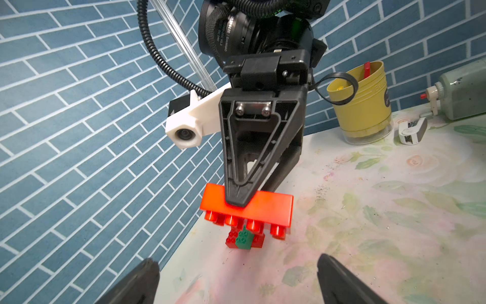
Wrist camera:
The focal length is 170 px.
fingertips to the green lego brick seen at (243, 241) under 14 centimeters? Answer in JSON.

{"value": false}

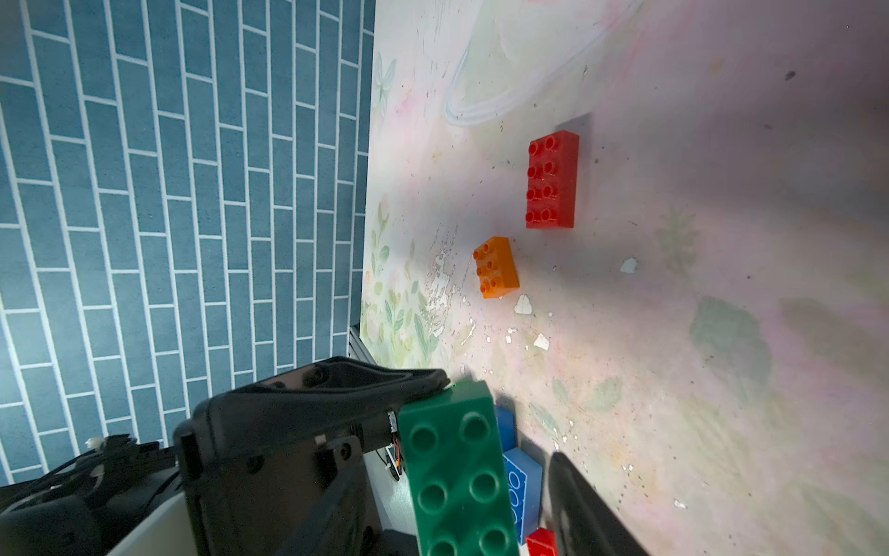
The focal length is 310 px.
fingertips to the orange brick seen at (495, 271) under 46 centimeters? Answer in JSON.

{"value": true}

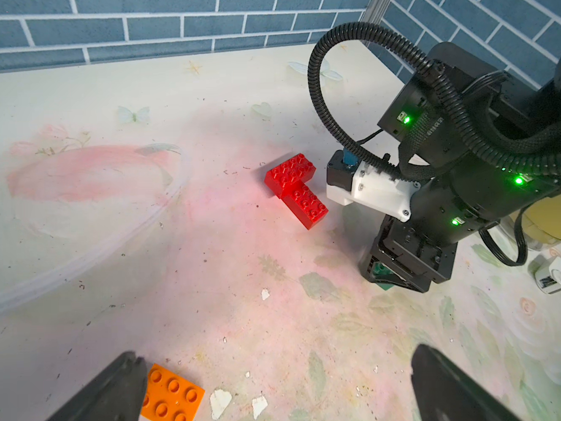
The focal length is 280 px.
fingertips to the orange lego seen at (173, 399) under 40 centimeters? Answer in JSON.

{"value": true}

